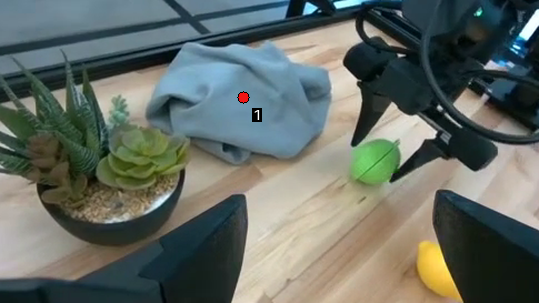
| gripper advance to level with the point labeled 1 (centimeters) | 28.8 |
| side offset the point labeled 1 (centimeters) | left by 7.9 |
